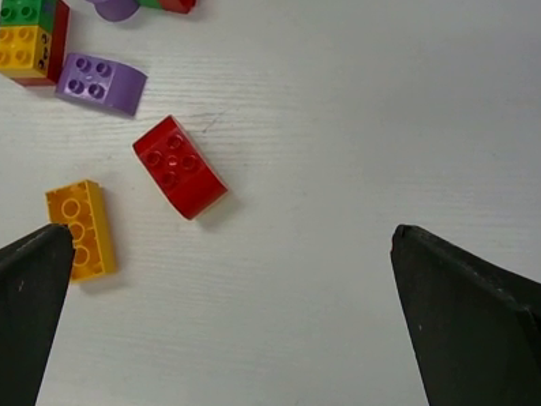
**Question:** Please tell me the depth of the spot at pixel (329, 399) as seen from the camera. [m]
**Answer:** 0.333

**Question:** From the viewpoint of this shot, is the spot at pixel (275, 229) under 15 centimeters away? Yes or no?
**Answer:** No.

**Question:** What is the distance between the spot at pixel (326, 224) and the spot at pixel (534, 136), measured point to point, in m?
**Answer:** 0.137

